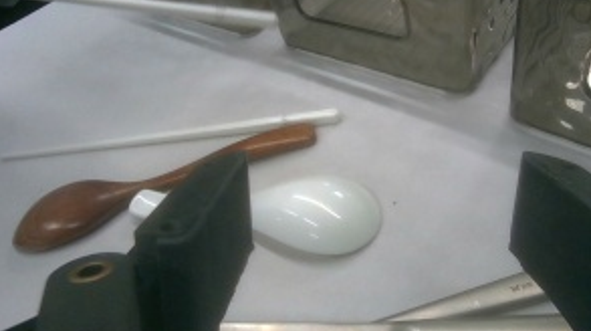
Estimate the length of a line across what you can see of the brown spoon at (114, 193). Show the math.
True span ≈ 15.9 cm
Edge pixels: (15, 234), (280, 127)
Apparent span = √((280 − 15)² + (234 − 127)²) = 286 px
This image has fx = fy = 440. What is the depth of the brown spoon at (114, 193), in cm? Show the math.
Distance = focal length × true span ÷ apparent span = 440 × 15.9 ÷ 286 = 24.5 cm
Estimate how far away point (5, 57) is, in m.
0.421
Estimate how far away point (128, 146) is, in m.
0.288
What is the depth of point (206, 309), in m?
0.074
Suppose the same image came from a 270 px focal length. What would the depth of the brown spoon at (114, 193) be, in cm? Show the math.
Distance = focal length × true span ÷ apparent span = 270 × 15.9 ÷ 286 = 15.0 cm
